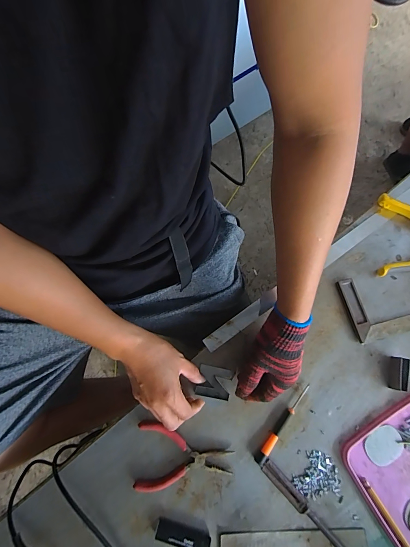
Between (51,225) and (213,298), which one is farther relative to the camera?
(213,298)

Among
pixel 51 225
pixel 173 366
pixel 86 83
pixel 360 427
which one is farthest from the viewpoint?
pixel 360 427

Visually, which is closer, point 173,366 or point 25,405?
point 173,366

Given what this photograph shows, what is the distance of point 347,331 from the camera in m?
0.513

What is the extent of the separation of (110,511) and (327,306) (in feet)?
1.533

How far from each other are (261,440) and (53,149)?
0.479 metres

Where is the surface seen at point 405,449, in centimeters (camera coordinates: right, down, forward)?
(31.9, 27.9, 46.4)

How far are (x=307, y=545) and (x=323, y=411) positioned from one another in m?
0.186

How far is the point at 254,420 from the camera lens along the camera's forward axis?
47.2cm

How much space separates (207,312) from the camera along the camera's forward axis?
21.26 inches

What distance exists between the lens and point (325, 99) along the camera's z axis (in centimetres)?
25.2

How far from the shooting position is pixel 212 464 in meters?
0.447

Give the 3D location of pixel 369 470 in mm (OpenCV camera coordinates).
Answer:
(256, 306, 454)

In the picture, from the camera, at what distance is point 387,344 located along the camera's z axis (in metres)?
0.501

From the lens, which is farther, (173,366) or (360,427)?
(360,427)

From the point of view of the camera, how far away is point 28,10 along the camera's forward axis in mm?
151

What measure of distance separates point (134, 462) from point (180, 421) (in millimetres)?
105

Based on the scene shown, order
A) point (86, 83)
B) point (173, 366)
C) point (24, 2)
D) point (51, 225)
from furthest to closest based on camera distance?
1. point (173, 366)
2. point (51, 225)
3. point (86, 83)
4. point (24, 2)

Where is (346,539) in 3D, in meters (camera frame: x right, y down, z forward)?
(0.208, 0.392, 0.430)

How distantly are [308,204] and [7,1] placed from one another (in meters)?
0.282

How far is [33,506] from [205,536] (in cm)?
25.9

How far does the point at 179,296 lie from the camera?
50.9 centimetres

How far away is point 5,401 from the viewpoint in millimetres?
464
